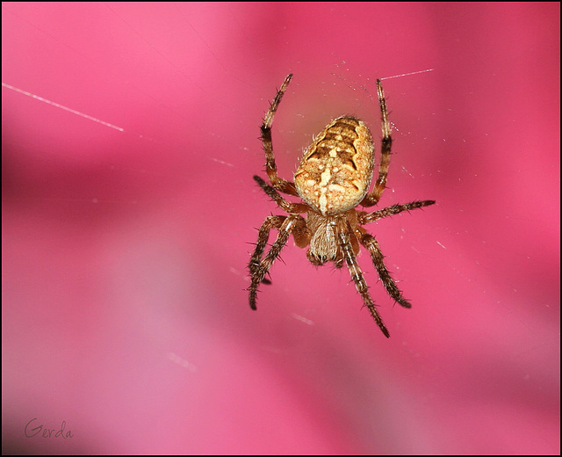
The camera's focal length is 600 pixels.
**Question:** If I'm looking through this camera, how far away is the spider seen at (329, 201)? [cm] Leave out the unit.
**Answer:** 5.8

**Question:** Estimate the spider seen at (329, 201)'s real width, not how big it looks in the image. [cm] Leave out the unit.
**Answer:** 1.7

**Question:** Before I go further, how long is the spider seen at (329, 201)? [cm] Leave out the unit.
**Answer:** 2.5

